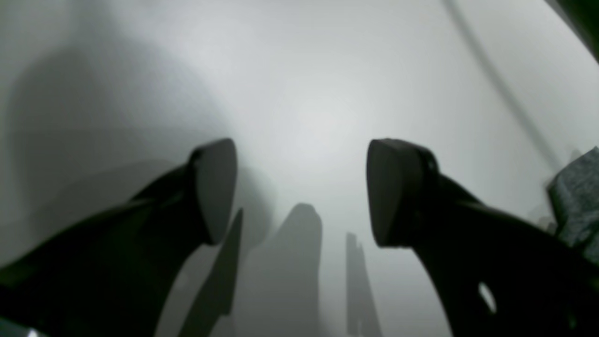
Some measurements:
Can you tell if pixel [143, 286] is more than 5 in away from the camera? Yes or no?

no

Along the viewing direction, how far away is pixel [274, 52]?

7.0 in

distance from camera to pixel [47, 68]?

5.3 in

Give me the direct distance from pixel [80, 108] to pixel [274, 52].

4.7 in

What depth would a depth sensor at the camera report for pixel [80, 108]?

5.3 in

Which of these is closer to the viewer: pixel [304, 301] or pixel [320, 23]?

pixel [304, 301]

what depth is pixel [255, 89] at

6.6 in

